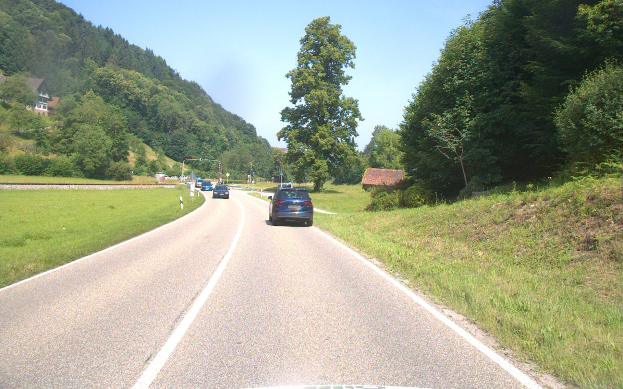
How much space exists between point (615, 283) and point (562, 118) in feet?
37.0

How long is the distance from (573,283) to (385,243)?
645 cm

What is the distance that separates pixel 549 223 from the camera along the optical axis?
10559 millimetres

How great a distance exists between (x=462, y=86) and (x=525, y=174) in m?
8.91

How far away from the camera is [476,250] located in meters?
10.9

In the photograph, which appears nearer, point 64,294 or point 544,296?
point 544,296

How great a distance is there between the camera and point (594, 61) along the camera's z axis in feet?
64.7

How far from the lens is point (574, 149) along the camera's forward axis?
17.4m

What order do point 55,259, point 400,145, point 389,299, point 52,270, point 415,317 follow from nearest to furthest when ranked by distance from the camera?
1. point 415,317
2. point 389,299
3. point 52,270
4. point 55,259
5. point 400,145

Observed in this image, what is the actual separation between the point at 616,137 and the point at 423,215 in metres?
5.88

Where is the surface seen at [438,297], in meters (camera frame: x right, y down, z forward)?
(1.84, 1.53, 7.91)

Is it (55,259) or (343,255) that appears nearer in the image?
(55,259)

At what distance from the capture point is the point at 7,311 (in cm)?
659

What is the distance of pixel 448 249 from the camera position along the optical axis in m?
11.3

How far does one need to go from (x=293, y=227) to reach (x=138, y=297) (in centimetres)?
1506

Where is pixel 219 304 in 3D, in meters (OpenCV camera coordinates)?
(-1.30, 1.45, 7.07)

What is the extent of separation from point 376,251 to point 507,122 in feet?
50.7

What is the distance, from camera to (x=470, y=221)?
13.7 meters

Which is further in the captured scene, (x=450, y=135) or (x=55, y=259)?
(x=450, y=135)

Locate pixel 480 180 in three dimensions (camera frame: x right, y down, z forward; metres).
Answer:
(8.07, -0.49, 25.82)

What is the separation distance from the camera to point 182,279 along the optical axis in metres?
9.02

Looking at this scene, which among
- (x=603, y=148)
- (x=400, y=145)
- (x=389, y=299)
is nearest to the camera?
(x=389, y=299)

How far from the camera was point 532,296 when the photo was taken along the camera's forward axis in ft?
22.9
